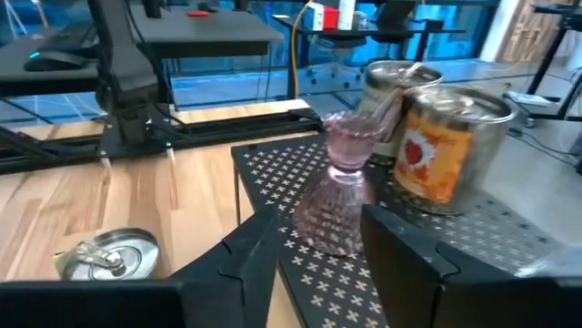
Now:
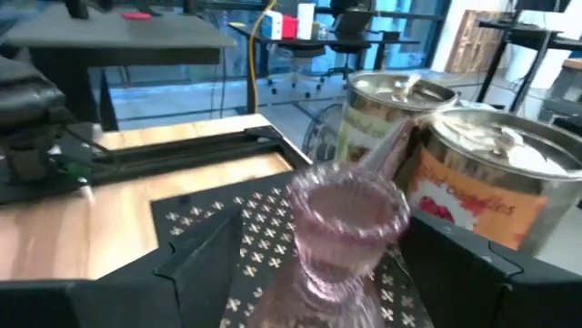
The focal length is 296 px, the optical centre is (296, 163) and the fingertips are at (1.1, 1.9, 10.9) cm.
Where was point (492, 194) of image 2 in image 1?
[442, 132]
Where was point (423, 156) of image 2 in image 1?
[409, 116]
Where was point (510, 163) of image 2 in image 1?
[460, 116]
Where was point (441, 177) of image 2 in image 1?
[417, 124]
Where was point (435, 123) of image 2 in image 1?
[418, 93]
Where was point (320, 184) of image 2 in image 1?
[341, 119]
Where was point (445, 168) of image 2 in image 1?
[420, 120]
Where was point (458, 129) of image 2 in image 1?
[433, 98]
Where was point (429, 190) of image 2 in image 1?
[410, 135]
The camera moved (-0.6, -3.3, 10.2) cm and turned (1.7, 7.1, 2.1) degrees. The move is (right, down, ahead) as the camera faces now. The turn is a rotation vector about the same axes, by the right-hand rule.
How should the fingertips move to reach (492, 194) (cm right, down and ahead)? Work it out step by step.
Same point in image 1: (442, 132)
Lens distortion: small
With the camera's turn undone = (442, 132) rotated by (-1.7, -7.1, -2.1) degrees = (398, 138)
Disparity in x = 398 − 492 = -94 px
Pixels from centre = 398 − 296 = 102 px
Depth = (focal length × move right − pixels from centre × move ahead) ÷ disparity = (296 × (-0.6) − 102 × 10.2) ÷ (-94) = (-177.6 − 1040.4) ÷ (-94) = -1218 ÷ (-94) = 13.0 cm
Right of the camera = (x − centre x) × depth ÷ focal length = (492 − 296) × 13.0 ÷ 296 = 8.6 cm
Down from the camera = (y − centre y) × depth ÷ focal length = (194 − 163) × 13.0 ÷ 296 = 1.4 cm
From the fingertips = (right, down, depth) − fingertips = (8.6, 1.4, 13.0) − (1.1, 1.9, 10.9) = (7.5, -0.5, 2.1) cm
Between the fingers? no
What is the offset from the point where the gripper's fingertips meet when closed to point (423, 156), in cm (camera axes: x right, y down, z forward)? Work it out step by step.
Same point in image 1: (409, 116)
Lens distortion: small
With the camera's turn undone = (409, 116) rotated by (-1.7, -7.1, -2.1) degrees = (367, 123)
Disparity in x = 367 − 423 = -56 px
Pixels from centre = 367 − 296 = 71 px
Depth = (focal length × move right − pixels from centre × move ahead) ÷ disparity = (296 × (-0.6) − 71 × 10.2) ÷ (-56) = (-177.6 − 724.2) ÷ (-56) = -901.8 ÷ (-56) = 16.1 cm
Right of the camera = (x − centre x) × depth ÷ focal length = (423 − 296) × 16.1 ÷ 296 = 6.9 cm
Down from the camera = (y − centre y) × depth ÷ focal length = (156 − 163) × 16.1 ÷ 296 = -0.4 cm
From the fingertips = (right, down, depth) − fingertips = (6.9, -0.4, 16.1) − (1.1, 1.9, 10.9) = (5.8, -2.3, 5.2) cm
Between the fingers? no
